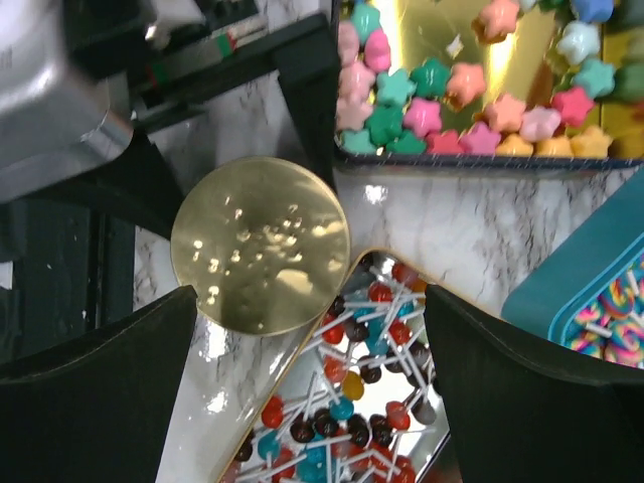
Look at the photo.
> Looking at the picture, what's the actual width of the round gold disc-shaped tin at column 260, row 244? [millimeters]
82
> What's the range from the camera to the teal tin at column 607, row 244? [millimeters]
216
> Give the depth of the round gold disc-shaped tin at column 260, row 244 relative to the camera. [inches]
7.1
